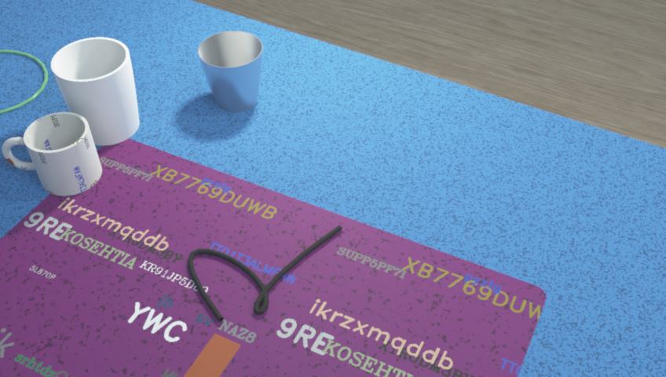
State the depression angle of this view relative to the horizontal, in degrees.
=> 45 degrees.
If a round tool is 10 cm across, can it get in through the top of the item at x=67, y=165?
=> No.
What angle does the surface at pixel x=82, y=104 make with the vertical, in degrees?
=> 4 degrees.
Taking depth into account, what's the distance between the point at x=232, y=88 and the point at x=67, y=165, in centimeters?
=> 24 cm.
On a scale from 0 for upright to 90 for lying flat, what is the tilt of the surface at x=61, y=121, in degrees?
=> 0 degrees.
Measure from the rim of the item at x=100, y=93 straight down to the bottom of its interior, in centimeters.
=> 11 cm.
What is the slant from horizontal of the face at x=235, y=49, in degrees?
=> 81 degrees.
